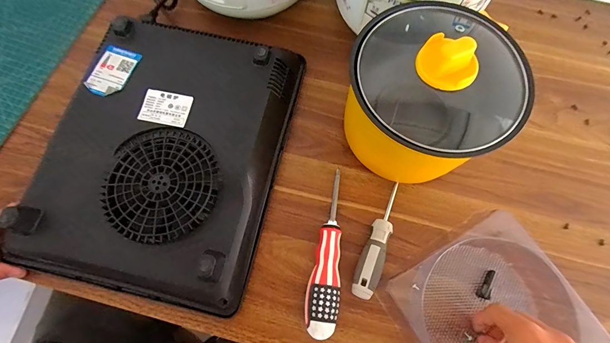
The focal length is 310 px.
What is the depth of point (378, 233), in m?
0.34
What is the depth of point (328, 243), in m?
0.33
